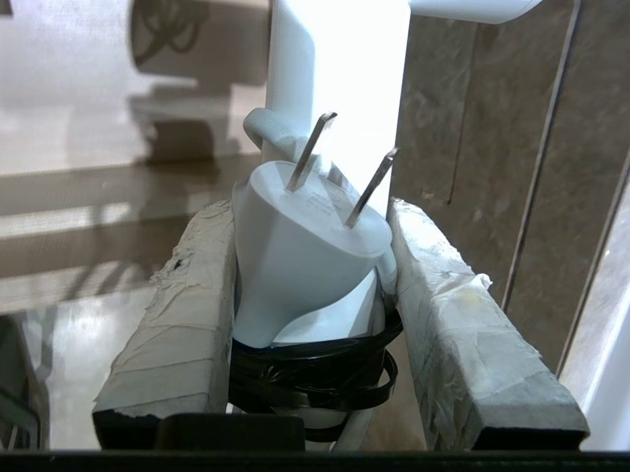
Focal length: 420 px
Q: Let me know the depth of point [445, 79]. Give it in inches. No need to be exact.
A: 15 in.
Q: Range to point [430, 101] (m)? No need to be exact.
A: 0.42 m.
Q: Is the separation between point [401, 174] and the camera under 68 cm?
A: Yes.
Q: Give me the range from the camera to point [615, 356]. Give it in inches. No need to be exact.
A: 13 in.
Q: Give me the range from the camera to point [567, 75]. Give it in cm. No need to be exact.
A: 29 cm.
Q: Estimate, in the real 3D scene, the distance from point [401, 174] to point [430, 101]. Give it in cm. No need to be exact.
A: 9 cm.
